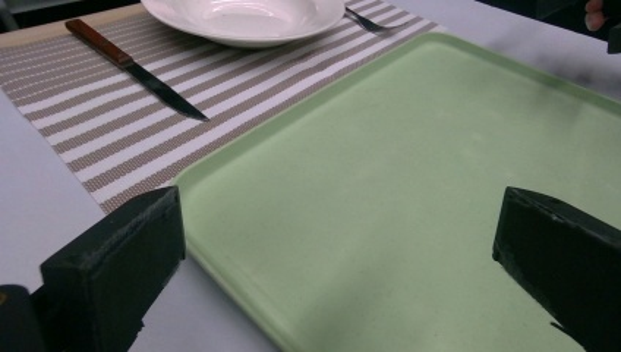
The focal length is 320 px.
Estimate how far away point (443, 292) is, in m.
0.174
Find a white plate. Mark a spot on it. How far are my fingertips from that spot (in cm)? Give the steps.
Where the fingertips would meet: at (337, 197), depth ≈ 11.4 cm
White plate: at (249, 24), depth ≈ 35.7 cm
Forward = object depth - fingertip depth = 35.7 - 11.4 = 24.3 cm
Right of the fingertips ≈ -7.8 cm
Down from the fingertips ≈ -17.9 cm
Straight-line distance = √(forward² + right² + down²) = √(24.3² + (-7.8)² + (-17.9)²) = 31.2 cm
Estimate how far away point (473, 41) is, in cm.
39.5
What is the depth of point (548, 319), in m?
0.169
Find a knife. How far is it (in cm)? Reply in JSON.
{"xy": [101, 46], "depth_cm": 29.2}
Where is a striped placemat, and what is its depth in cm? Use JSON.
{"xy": [123, 141], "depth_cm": 22.9}
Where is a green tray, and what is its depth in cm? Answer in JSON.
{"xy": [341, 206], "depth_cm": 20.8}
